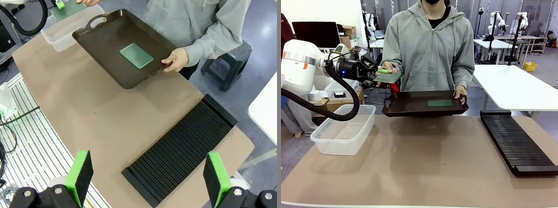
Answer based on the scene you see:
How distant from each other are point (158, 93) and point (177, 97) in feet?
0.283

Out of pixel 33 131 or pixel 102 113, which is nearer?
pixel 102 113

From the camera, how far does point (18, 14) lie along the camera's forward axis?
2.389m

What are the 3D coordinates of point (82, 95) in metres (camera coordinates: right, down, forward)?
(-0.250, -0.036, 0.918)

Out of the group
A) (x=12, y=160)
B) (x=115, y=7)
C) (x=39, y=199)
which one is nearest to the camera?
(x=39, y=199)

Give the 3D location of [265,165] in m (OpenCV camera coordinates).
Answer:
(1.110, 0.550, 1.572)

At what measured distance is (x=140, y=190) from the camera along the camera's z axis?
2.323 ft

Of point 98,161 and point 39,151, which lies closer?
point 98,161

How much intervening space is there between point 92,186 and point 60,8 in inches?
29.67

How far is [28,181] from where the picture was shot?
0.888m

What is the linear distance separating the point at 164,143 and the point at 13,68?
2046mm

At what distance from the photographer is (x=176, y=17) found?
0.800m

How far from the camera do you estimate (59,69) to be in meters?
0.980

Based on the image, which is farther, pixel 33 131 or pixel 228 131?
pixel 33 131

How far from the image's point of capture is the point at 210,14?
0.753 meters

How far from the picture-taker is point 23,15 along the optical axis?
2.371 meters

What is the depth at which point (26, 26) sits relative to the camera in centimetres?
227.5

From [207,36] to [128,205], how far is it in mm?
716

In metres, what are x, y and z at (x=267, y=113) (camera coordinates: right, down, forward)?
(0.595, 0.051, 0.853)

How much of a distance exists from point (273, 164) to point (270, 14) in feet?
6.830

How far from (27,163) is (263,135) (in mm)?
1873

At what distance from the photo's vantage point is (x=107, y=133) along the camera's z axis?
847mm

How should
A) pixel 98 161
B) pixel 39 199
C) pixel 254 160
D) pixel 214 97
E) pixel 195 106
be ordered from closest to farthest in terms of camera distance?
pixel 39 199
pixel 98 161
pixel 195 106
pixel 254 160
pixel 214 97
